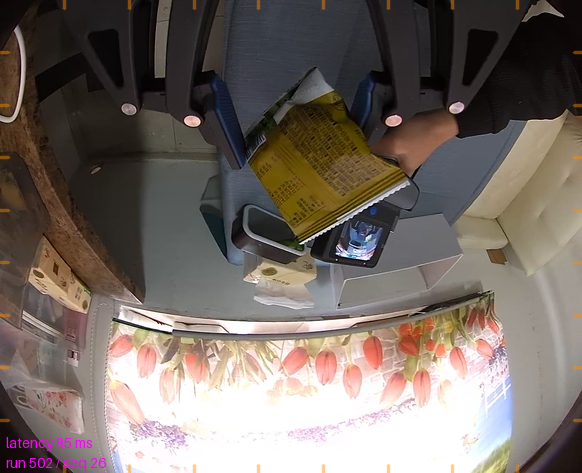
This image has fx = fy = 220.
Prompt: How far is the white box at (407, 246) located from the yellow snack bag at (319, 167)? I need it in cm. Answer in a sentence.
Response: The distance from the white box at (407, 246) to the yellow snack bag at (319, 167) is 39.4 centimeters.

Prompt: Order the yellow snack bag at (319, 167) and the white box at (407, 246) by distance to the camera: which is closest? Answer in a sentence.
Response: Of the yellow snack bag at (319, 167) and the white box at (407, 246), the one in front from the camera's view is the yellow snack bag.

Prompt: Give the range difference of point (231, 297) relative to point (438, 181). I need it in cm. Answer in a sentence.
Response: Depth-wise, point (231, 297) exceeds point (438, 181) by 20.1 centimeters.

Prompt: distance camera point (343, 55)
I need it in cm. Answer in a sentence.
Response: Point (343, 55) sits 20.3 centimeters from the camera.

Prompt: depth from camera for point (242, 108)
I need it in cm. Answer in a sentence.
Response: The depth at point (242, 108) is 25.2 centimeters.

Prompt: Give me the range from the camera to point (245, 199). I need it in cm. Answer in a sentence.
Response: The range from the camera to point (245, 199) is 37.7 centimeters.

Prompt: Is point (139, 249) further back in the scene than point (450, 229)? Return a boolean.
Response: True

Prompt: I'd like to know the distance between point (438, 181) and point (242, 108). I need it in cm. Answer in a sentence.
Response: Measured point to point, point (438, 181) and point (242, 108) are 38.0 centimeters apart.

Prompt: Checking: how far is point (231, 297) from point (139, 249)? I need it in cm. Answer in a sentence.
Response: Going straight from point (231, 297) to point (139, 249) covers 34.6 centimeters.

